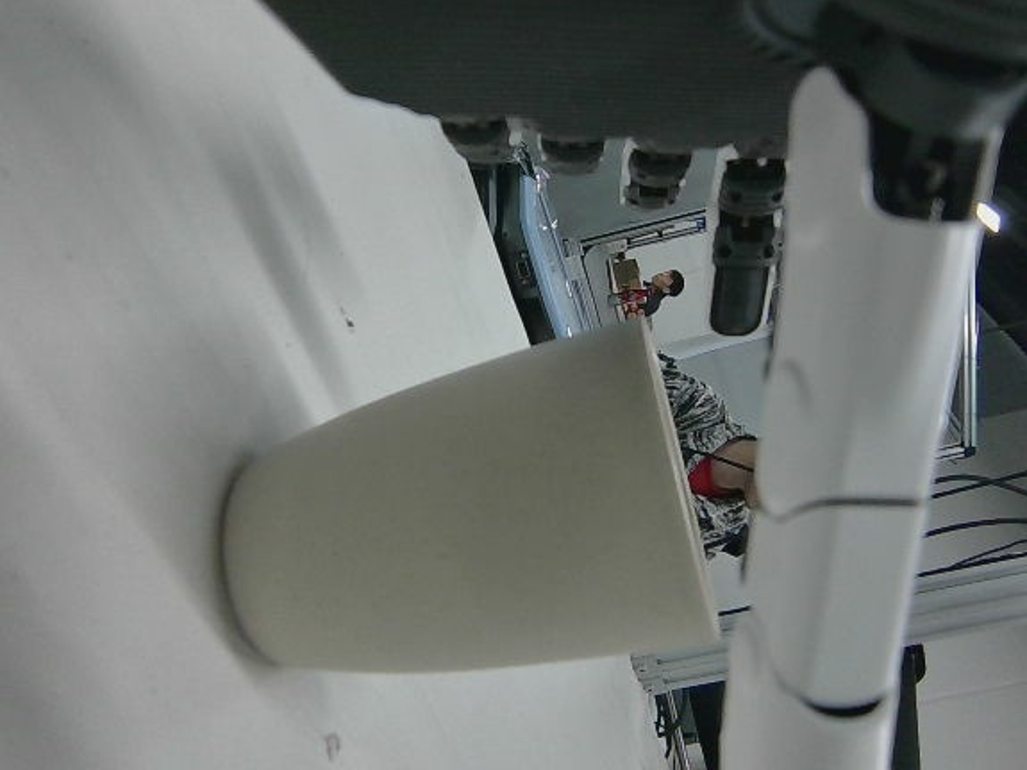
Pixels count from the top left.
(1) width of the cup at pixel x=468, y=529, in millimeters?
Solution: roughly 66 millimeters
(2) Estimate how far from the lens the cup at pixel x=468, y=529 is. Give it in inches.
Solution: I'd estimate 6.6 inches.
